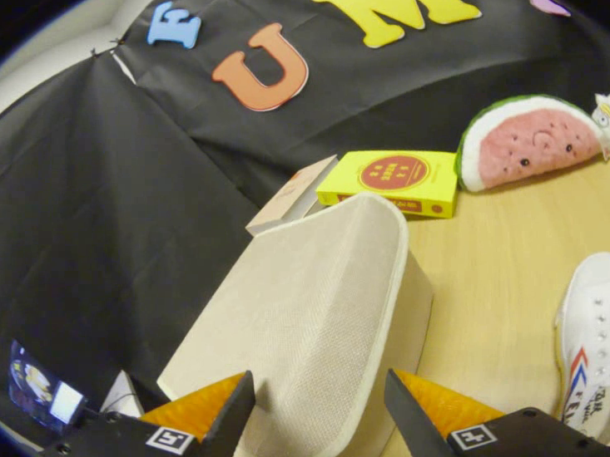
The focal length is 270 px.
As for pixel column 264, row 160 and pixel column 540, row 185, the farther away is pixel column 264, row 160.
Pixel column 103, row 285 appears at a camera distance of 690 millimeters.
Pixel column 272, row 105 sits 785 millimeters from the camera.
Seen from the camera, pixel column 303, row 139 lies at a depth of 819 millimeters.
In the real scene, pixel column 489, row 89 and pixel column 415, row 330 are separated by 648 millimeters, point to point.
